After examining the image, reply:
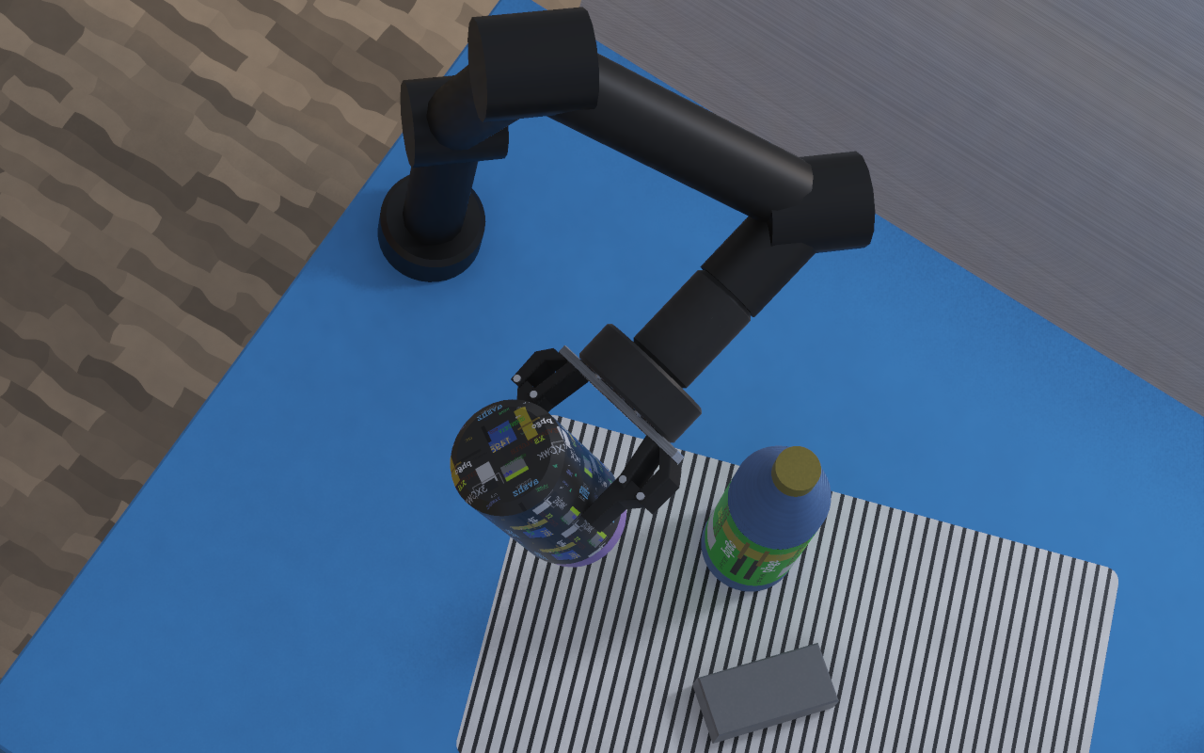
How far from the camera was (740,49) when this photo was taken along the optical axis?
2399 mm

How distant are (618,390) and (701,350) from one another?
5.6 cm

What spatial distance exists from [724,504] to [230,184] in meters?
1.273

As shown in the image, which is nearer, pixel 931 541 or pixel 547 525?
pixel 547 525

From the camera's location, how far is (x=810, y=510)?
1.813 meters

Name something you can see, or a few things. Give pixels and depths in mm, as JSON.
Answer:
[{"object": "jar", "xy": [533, 482], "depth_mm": 1554}]

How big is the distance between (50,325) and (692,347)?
1450mm

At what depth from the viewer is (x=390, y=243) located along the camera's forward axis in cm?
195.0

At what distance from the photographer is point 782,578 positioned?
6.342 feet

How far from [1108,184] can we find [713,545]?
55.5 centimetres

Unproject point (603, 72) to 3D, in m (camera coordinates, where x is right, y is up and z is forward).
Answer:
(0.001, 0.165, 1.518)

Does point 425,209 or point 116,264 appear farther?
point 116,264

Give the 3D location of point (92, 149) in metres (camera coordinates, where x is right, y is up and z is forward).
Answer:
(-0.544, 0.243, 2.990)

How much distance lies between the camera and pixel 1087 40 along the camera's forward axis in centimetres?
210.9

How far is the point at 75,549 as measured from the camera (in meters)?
2.835

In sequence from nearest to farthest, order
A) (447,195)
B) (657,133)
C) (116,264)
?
(657,133) < (447,195) < (116,264)

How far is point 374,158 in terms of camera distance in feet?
9.950

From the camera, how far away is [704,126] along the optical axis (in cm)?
155.9
